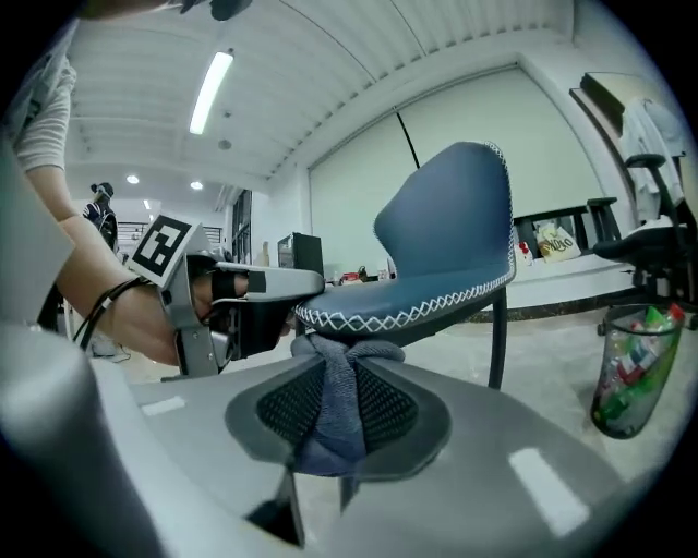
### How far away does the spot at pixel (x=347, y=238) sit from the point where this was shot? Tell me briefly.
7.0 ft from the camera.

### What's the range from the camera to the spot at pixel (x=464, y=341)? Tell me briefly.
The camera is 2.7 ft from the spot at pixel (x=464, y=341).

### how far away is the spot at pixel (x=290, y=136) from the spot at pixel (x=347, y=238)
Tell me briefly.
6.5 ft or so.

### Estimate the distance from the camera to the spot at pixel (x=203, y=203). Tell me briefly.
It's 19.4 ft away.

